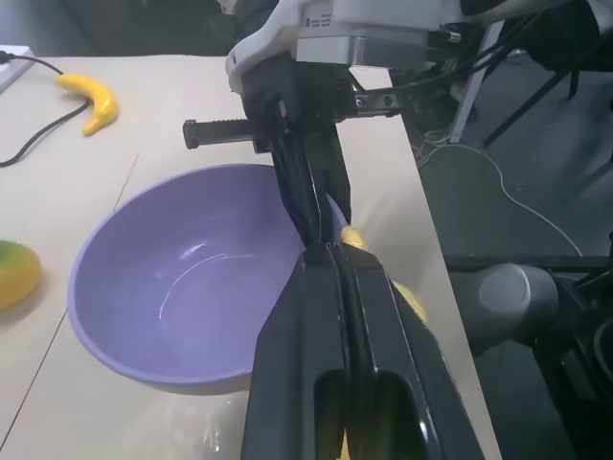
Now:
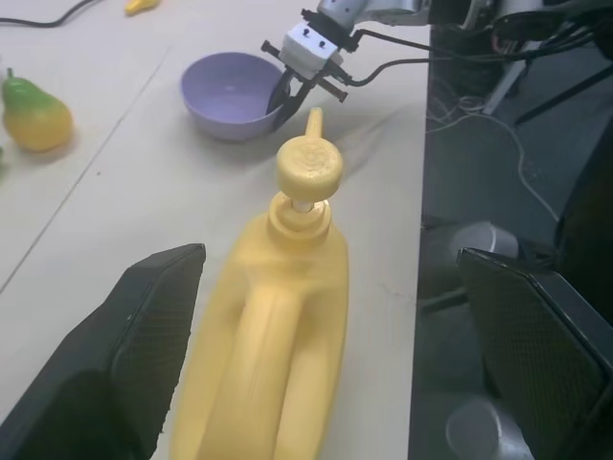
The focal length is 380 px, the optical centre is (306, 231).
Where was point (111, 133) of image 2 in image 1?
hidden
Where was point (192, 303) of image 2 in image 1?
on the gripper
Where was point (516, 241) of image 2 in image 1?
[550, 276]
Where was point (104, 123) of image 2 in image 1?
[77, 256]
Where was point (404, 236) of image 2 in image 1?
[436, 309]
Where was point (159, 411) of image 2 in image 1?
on the gripper
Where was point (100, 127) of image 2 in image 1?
[72, 263]
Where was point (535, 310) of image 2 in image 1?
on the gripper
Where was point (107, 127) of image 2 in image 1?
hidden
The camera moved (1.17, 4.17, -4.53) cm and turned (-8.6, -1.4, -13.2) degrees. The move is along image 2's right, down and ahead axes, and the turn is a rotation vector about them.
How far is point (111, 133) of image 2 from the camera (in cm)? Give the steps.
In image 1: hidden, so can't triangulate
Depth: about 44.6 cm
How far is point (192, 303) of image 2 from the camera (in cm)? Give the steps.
In image 1: it moves with the camera, so can't triangulate
Depth: about 9.3 cm
